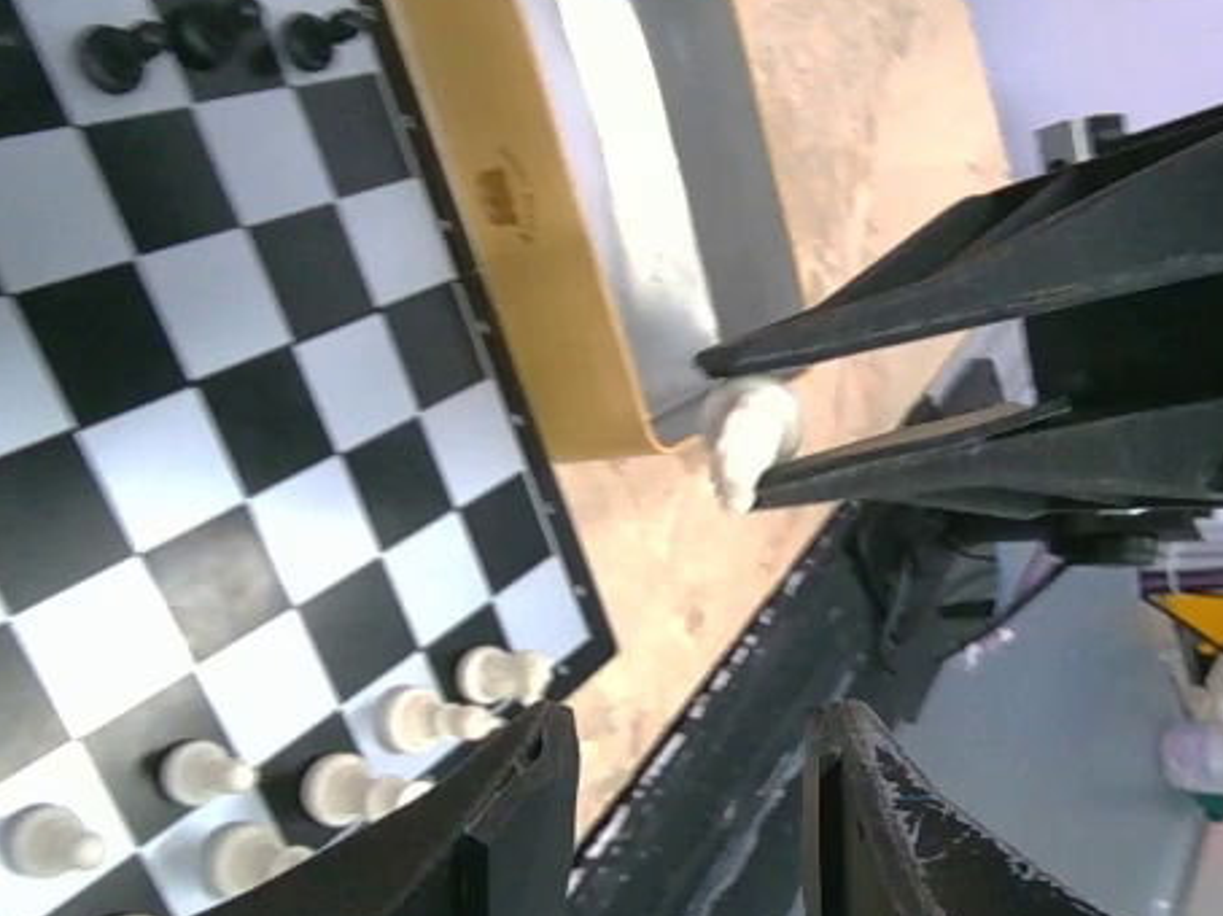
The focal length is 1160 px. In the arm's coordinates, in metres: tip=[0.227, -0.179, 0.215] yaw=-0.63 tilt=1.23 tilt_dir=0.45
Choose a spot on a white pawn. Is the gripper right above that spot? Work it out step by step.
White pawn: at (55, 844)
Going straight down, the gripper lands at: (53, 713)
Error right in the image ≈ 0.001 m
Error up in the image ≈ -0.029 m
Image right, in the arm's axes = (cos(yaw), sin(yaw)) = (cos(-0.63), sin(-0.63)) = (0.808, -0.589)
Image up, in the arm's axes = (-sin(yaw), cos(yaw)) = (0.589, 0.808)
Move = error right × image right + error up × image up = 0.001 × (0.808, -0.589) + (-0.029) × (0.589, 0.808) = (-0.016, -0.024) m
Goal = tip + move = (0.227, -0.179) + (-0.016, -0.024) = (0.211, -0.203) m
Distance to move = √((-0.016)² + (-0.024)²) = 0.029 m
Lined up (within 0.02 m)? 0.029 ≥ 0.02, so no
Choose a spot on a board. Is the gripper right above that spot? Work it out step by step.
Board: at (79, 467)
Going straight down, the gripper lands at: (53, 713)
Error right in the image ≈ -0.001 m
Error up in the image ≈ 0.056 m
Image right, in the arm's axes = (cos(yaw), sin(yaw)) = (cos(-0.63), sin(-0.63)) = (0.808, -0.589)
Image up, in the arm's axes = (-sin(yaw), cos(yaw)) = (0.589, 0.808)
Move = error right × image right + error up × image up = -0.001 × (0.808, -0.589) + 0.056 × (0.589, 0.808) = (0.032, 0.046) m
Goal = tip + move = (0.227, -0.179) + (0.032, 0.046) = (0.259, -0.133) m
Distance to move = √(0.032² + 0.046²) = 0.056 m
Lined up (within 0.02 m)? 0.056 ≥ 0.02, so no
